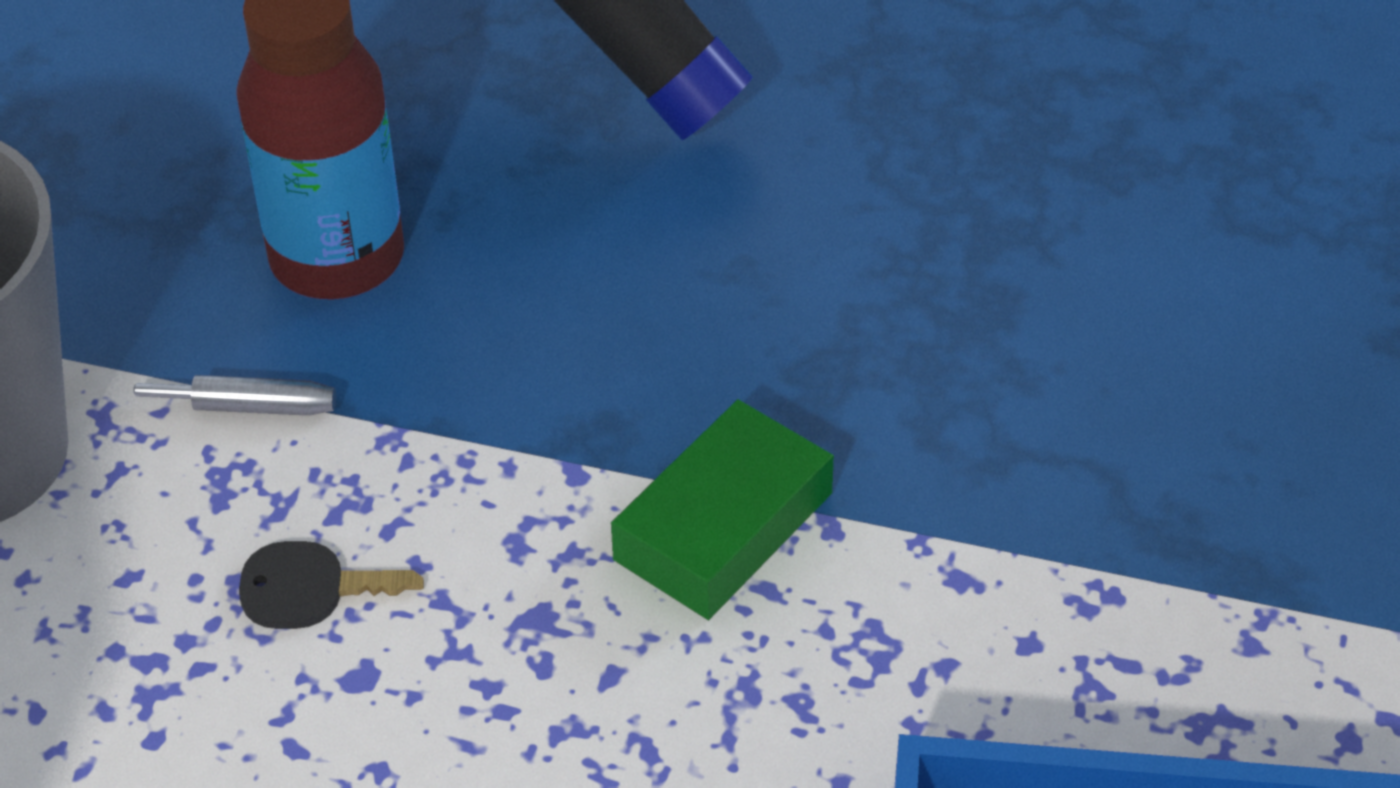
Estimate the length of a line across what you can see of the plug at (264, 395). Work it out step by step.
Actual size ≈ 6.0 cm
Edges: (133, 389), (335, 399)
Apparent size = sqrt((335 - 133)^2 + (399 - 389)^2) = 202 px
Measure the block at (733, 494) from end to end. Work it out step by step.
Actual size ≈ 6.0 cm
Edges: (649, 582), (794, 432)
Apparent size = sqrt((794 - 649)^2 + (582 - 432)^2) = 209 px
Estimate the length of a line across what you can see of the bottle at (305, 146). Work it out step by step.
Actual size ≈ 4.1 cm
Edges: (248, 155), (389, 135)
Apparent size = sqrt((389 - 248)^2 + (155 - 135)^2) = 142 px
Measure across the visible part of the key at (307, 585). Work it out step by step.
Actual size ≈ 5.1 cm
Edges: (239, 585), (423, 585)
Apparent size = 423 - 239 = 184 px
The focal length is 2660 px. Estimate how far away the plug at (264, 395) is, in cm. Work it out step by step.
Depth = focal length * actual size / apparent size = 2660 * 6.0 / 202 = 79.0 cm
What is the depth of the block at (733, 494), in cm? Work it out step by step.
Depth = focal length * actual size / apparent size = 2660 * 6.0 / 209 = 76.4 cm
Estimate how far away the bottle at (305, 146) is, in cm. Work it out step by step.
Depth = focal length * actual size / apparent size = 2660 * 4.1 / 142 = 76.8 cm
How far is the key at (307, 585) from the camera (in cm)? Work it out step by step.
Depth = focal length * actual size / apparent size = 2660 * 5.1 / 184 = 73.7 cm
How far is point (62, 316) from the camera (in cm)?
80.5
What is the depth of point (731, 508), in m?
0.73
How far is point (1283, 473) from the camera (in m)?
0.76
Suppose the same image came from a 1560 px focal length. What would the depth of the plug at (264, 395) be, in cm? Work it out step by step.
Depth = focal length * actual size / apparent size = 1560 * 6.0 / 202 = 46.3 cm
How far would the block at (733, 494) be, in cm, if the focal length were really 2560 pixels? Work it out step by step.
Depth = focal length * actual size / apparent size = 2560 * 6.0 / 209 = 73.5 cm
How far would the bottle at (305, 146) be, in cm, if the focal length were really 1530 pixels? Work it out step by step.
Depth = focal length * actual size / apparent size = 1530 * 4.1 / 142 = 44.2 cm
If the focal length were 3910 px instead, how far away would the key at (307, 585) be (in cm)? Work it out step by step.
Depth = focal length * actual size / apparent size = 3910 * 5.1 / 184 = 108.4 cm
